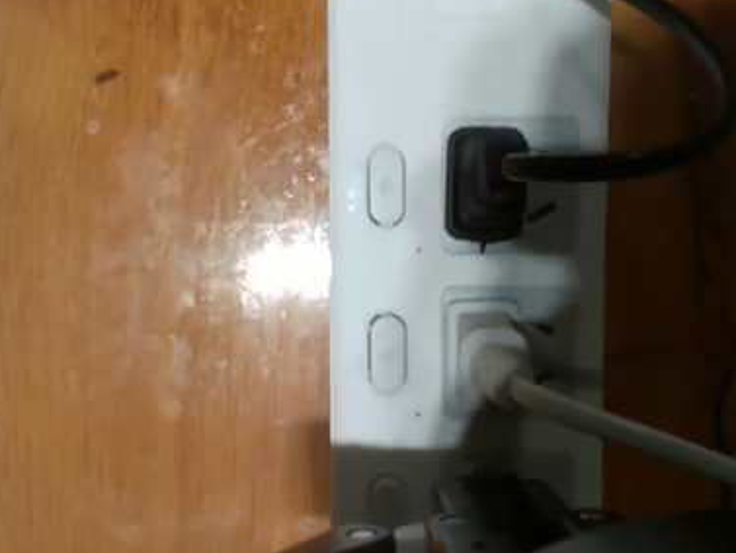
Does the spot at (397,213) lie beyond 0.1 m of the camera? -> Yes
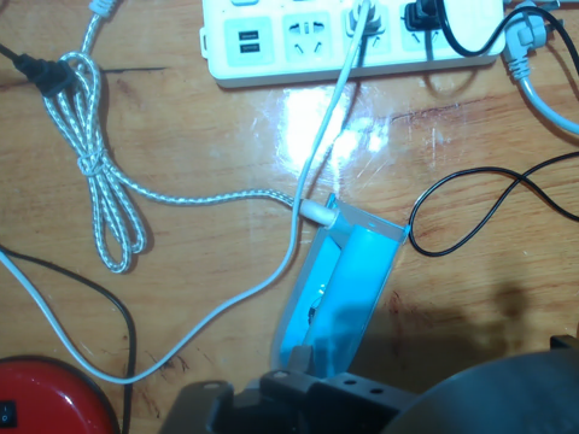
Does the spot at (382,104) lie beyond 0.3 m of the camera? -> Yes
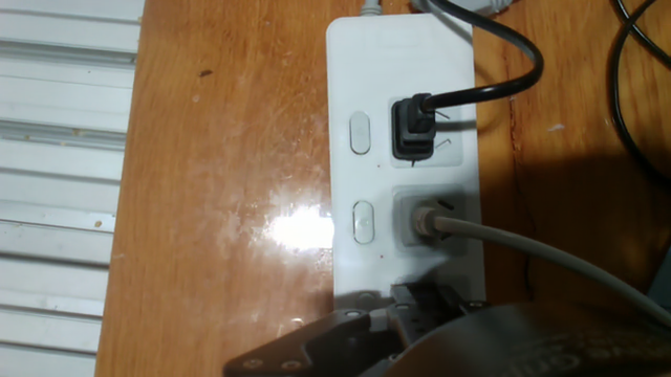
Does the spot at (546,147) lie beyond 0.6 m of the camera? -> No
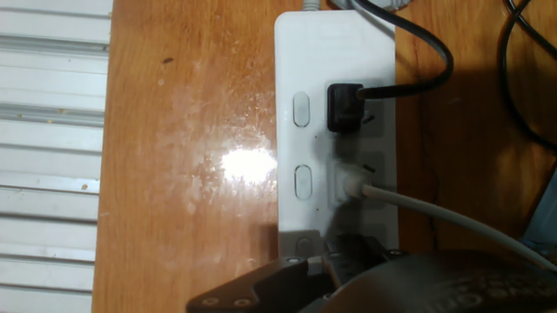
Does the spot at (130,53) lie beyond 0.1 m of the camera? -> Yes
